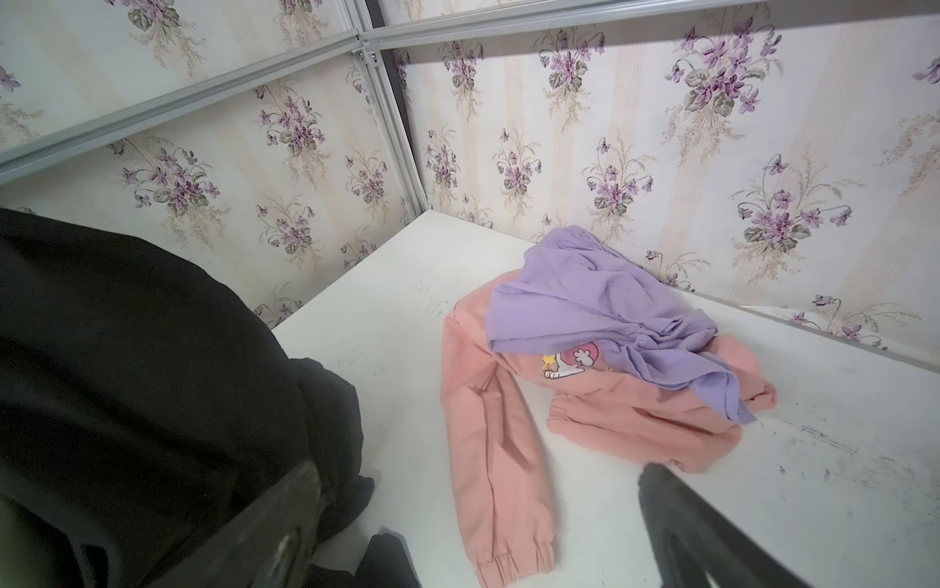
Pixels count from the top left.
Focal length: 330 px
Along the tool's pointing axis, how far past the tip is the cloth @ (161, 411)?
3.4 in.
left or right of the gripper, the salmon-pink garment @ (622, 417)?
Right.
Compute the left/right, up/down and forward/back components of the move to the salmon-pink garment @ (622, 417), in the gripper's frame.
Right by 6.8 in, then down by 8.2 in, then forward by 8.6 in.
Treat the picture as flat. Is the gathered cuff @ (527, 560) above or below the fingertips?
Below.
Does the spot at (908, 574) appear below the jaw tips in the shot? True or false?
True.
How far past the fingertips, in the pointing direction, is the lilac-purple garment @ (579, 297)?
13.8 in.
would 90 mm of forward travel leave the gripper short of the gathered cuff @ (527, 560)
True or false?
True.
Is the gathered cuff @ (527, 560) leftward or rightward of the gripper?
Right.
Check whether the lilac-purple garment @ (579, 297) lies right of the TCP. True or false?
True.
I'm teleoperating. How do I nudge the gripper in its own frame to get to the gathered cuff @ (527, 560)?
Right by 2.1 in, then down by 11.2 in, then forward by 4.7 in.
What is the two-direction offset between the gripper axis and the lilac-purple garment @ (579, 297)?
Right by 5.9 in, then down by 5.1 in.
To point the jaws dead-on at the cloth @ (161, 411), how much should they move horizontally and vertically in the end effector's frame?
Left by 7.3 in, then down by 2.4 in.
